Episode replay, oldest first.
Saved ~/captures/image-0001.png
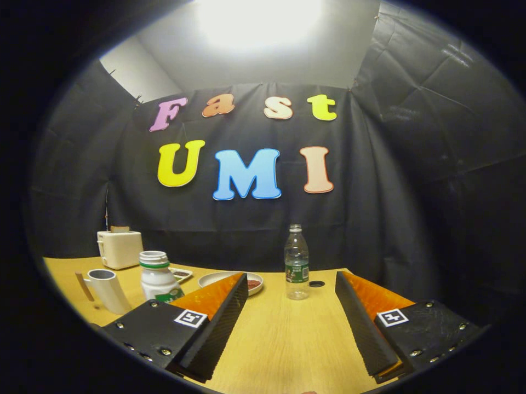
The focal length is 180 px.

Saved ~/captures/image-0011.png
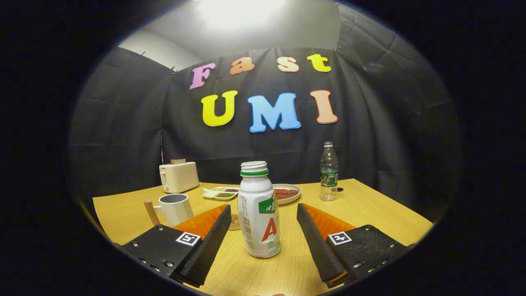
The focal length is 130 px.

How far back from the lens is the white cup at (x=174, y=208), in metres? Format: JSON {"estimate_m": 0.223}
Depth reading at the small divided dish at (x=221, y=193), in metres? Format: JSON {"estimate_m": 0.560}
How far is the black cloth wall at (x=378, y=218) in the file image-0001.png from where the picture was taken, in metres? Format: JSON {"estimate_m": 0.719}
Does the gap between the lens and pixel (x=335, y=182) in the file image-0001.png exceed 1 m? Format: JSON {"estimate": false}
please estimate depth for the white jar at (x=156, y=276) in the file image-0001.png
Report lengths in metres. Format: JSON {"estimate_m": 0.157}
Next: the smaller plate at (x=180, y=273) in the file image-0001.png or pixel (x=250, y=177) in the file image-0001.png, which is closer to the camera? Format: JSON {"estimate": "smaller plate at (x=180, y=273) in the file image-0001.png"}
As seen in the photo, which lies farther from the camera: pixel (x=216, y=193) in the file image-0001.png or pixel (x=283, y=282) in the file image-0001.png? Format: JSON {"estimate": "pixel (x=216, y=193) in the file image-0001.png"}
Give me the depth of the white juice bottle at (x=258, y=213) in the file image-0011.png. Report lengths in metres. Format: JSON {"estimate_m": 0.154}
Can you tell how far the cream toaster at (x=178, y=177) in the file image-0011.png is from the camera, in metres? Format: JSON {"estimate_m": 0.571}
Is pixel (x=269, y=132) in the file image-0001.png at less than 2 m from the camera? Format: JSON {"estimate": true}
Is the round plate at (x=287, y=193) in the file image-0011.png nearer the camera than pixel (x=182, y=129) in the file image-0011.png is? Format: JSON {"estimate": true}
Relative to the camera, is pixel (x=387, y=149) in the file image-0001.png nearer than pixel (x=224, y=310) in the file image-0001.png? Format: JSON {"estimate": false}
